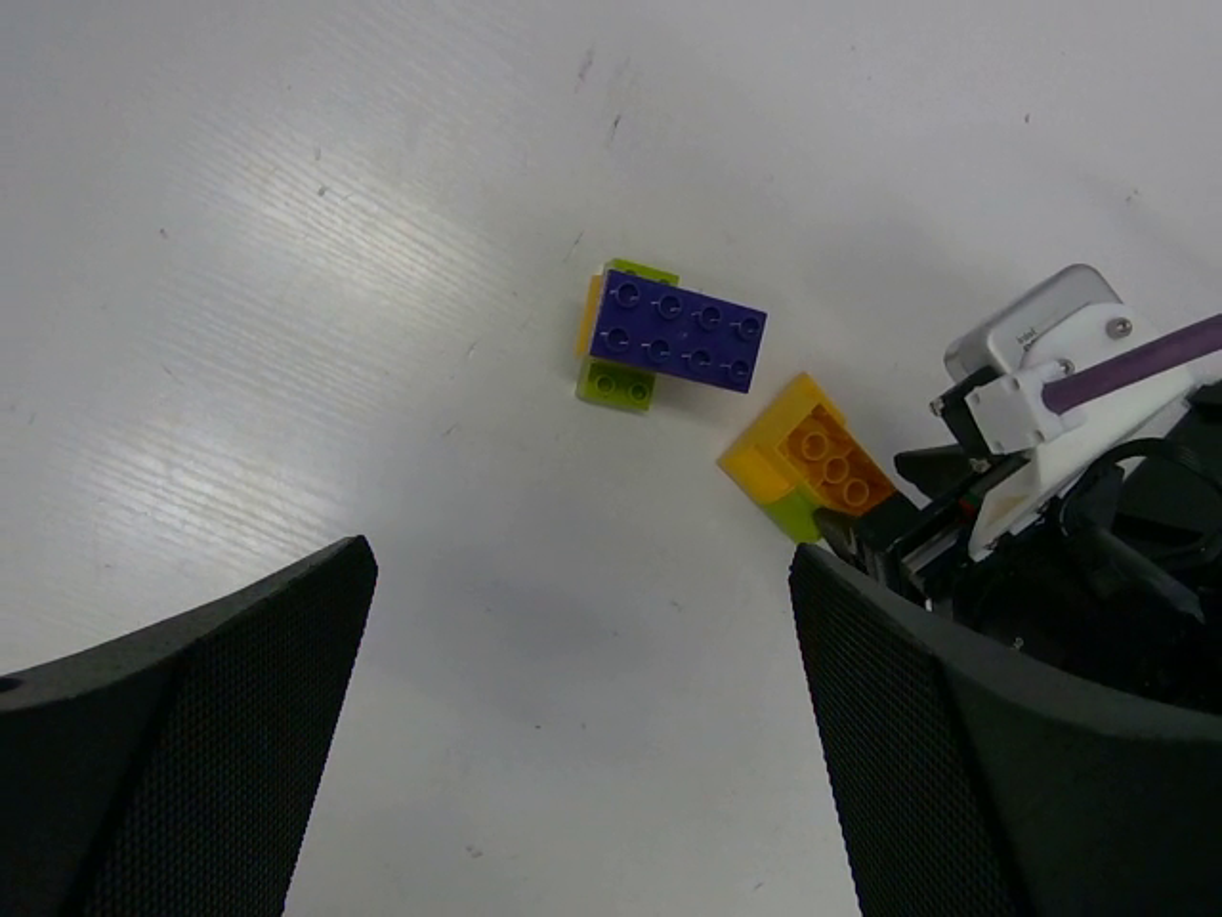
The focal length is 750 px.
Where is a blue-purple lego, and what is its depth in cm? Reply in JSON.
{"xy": [655, 325], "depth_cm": 26.8}
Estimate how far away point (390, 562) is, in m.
0.342
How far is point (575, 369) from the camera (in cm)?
34.9
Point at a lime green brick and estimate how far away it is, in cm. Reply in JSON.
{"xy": [604, 383], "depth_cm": 33.4}
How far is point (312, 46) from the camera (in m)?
0.303
